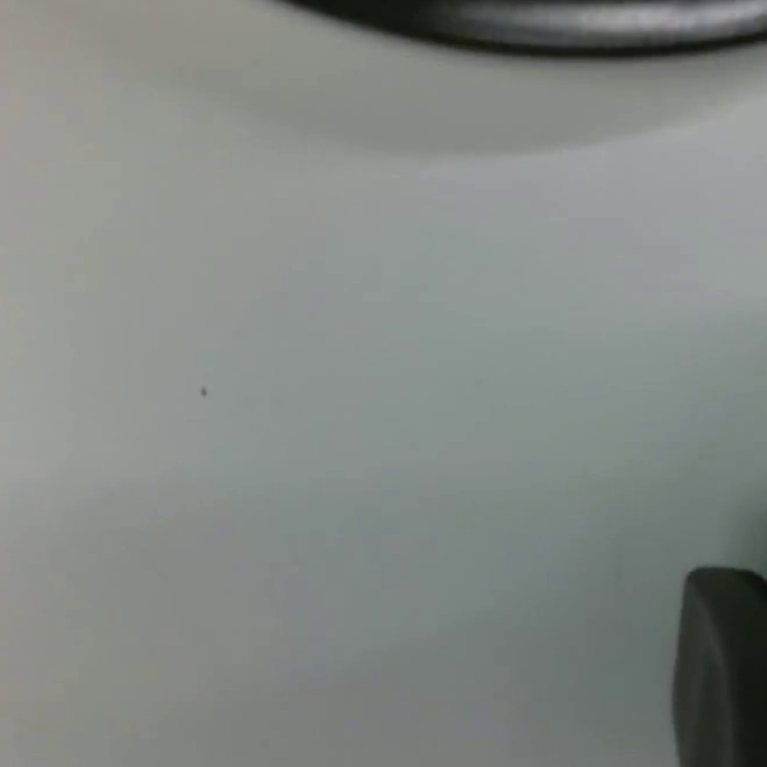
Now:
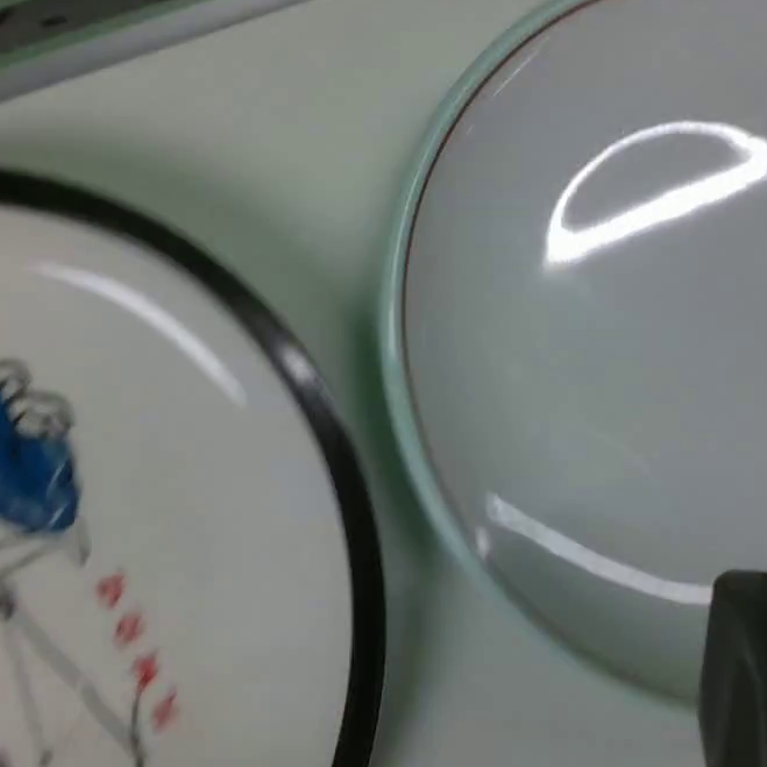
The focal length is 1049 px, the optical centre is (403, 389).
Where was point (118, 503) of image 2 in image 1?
out of view
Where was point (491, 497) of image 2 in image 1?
out of view
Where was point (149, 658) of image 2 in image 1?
out of view
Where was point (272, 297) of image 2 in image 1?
out of view
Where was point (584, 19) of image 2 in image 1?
out of view
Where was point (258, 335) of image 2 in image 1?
out of view
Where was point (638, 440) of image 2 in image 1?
out of view
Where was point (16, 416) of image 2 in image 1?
out of view
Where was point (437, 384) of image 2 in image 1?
out of view
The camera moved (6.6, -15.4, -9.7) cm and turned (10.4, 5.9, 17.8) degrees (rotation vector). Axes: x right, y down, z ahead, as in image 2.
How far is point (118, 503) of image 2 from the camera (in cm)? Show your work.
Same point in image 1: out of view, so can't triangulate
Depth by eye: about 23.7 cm
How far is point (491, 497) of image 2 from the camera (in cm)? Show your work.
Same point in image 1: out of view, so can't triangulate
Depth by eye: about 24.6 cm
